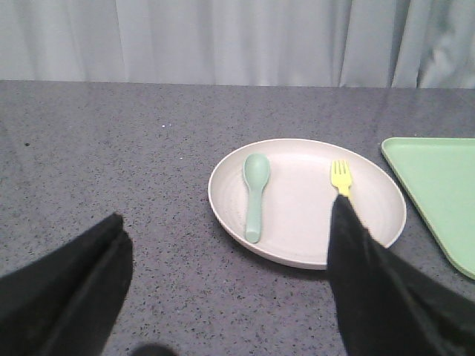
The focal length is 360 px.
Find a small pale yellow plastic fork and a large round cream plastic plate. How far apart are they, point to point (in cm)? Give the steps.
Small pale yellow plastic fork: at (340, 173), depth ≈ 47.5 cm
Large round cream plastic plate: at (299, 196), depth ≈ 45.3 cm
Offset in the image plane ≈ 6.3 cm
Depth offset = 47.5 - 45.3 = 2.2 cm
Distance = √(offset in the image plane² + depth offset²) = √(6.3² + 2.2²) = 6.7 cm
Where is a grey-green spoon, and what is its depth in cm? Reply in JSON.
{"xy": [256, 170], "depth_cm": 46.8}
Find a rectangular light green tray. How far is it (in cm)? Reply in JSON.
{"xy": [434, 168], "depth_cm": 50.7}
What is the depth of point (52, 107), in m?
0.646
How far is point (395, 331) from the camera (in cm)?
7.8
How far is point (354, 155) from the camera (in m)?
0.483
